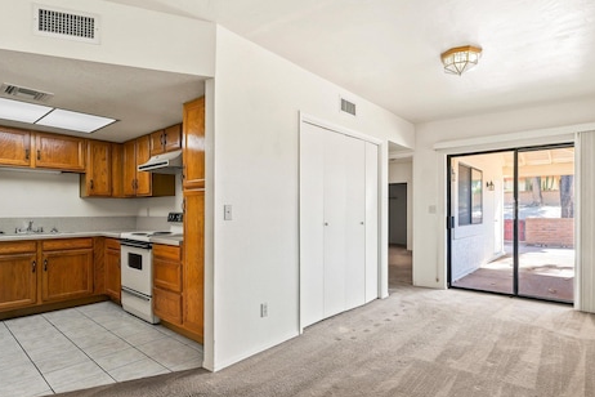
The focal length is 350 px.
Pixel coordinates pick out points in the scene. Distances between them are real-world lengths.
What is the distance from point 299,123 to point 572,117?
350cm

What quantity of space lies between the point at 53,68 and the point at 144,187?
2427 mm

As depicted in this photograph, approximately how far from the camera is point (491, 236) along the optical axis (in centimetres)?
687

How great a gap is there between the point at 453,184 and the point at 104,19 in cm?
484

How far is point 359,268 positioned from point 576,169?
9.69 ft

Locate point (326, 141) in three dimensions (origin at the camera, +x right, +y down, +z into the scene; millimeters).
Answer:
(344, -640, 3865)

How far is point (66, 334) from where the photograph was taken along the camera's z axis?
364 centimetres

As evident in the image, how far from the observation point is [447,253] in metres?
5.12

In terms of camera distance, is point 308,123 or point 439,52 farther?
point 308,123

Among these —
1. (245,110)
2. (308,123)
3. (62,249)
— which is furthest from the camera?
(62,249)

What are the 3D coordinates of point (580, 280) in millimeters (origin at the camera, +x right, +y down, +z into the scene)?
(3481, 1004, 3904)

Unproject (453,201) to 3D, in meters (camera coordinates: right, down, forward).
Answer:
(2.51, 0.05, 5.28)

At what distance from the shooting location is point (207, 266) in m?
2.75

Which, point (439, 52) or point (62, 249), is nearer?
point (439, 52)

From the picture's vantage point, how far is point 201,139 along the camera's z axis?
123 inches

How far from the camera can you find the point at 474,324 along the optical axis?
11.6 feet

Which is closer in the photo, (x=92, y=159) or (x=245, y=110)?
(x=245, y=110)

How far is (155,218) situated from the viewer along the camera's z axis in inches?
213

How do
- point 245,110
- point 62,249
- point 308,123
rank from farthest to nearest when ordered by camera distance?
point 62,249
point 308,123
point 245,110

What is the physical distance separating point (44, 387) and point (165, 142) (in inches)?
106

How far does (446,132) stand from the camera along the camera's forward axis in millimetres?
5120

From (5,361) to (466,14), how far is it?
4.47m

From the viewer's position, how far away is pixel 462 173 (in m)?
5.63
